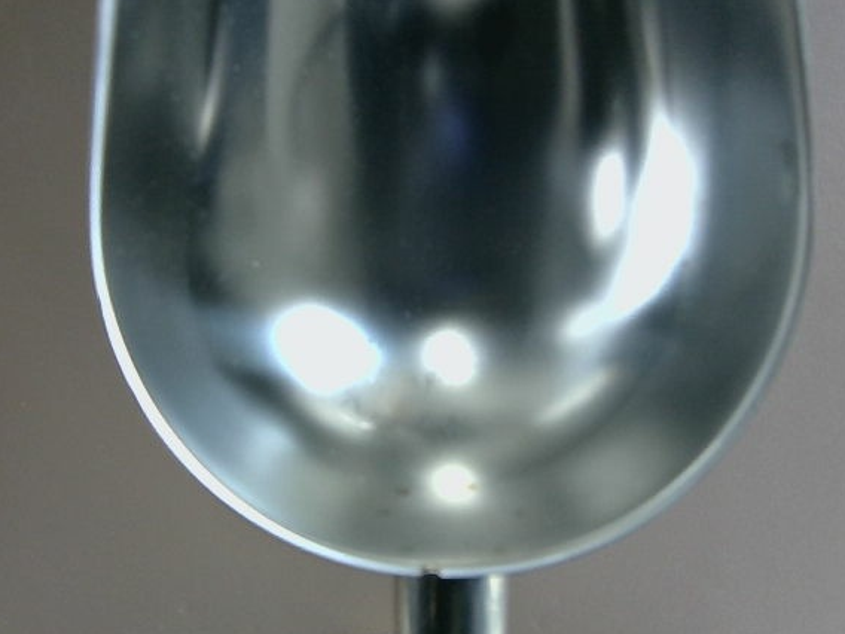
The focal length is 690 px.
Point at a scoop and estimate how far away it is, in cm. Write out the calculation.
Position in the image: (451, 246)
Opposite edges: (100, 305), (798, 305)
Span in pixels = 798 − 100 = 698 px
True span ≈ 10.4 cm
Distance = focal length × true span / span in pixels = 690 × 10.4 / 698 = 10.3 cm
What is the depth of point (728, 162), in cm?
10.3
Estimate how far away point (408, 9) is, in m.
0.100
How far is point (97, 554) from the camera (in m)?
0.359
